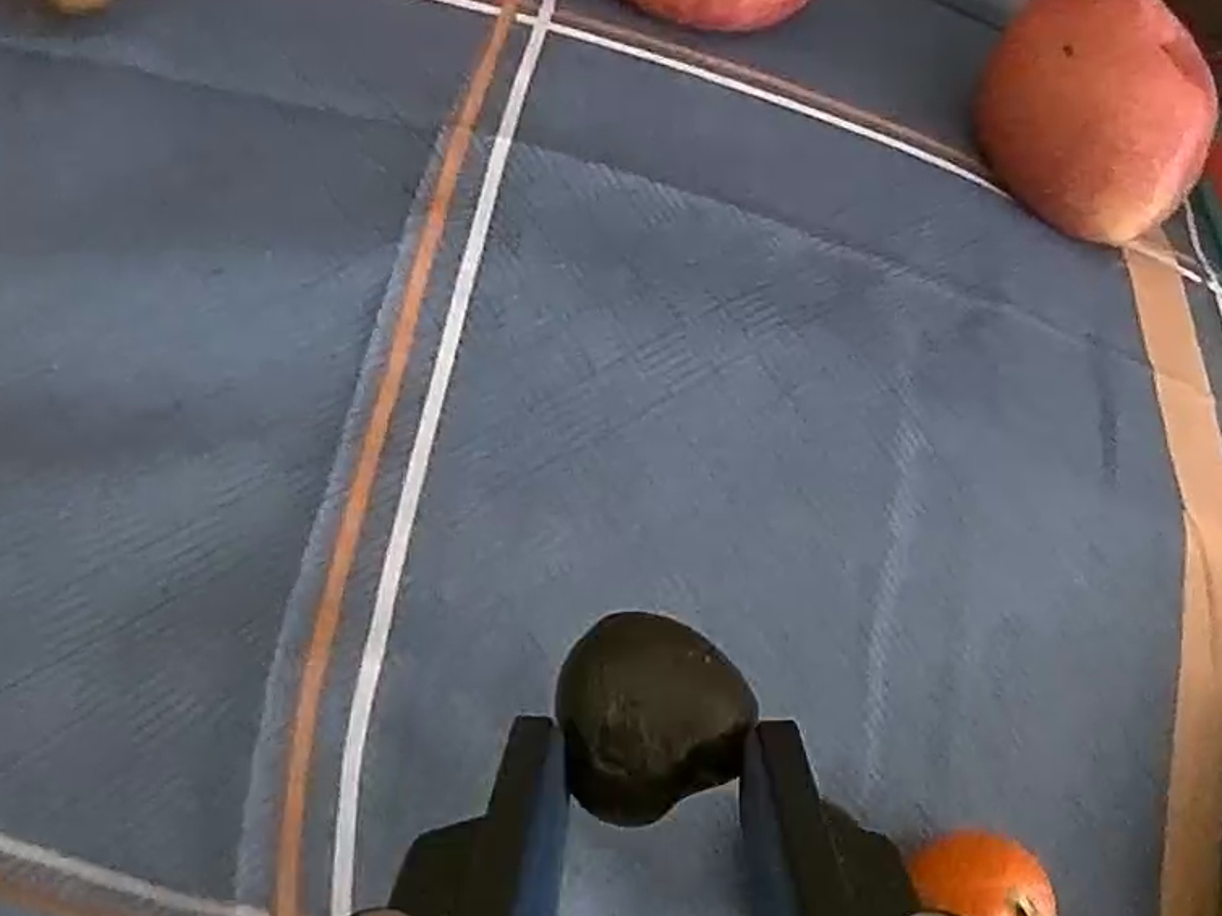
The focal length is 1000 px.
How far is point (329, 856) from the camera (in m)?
0.153
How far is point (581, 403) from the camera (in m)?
0.199
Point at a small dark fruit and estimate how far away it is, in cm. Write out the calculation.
Pixel: (656, 714)
Endpoints: (596, 623), (689, 794)
Apparent size = √((689 - 596)² + (794 - 623)²) = 195 px
Actual size ≈ 2.4 cm
Depth = focal length · actual size / apparent size = 1000 · 2.4 / 195 = 12.3 cm
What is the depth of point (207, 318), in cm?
18.0
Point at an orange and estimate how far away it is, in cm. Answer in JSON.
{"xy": [970, 874], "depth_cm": 16.3}
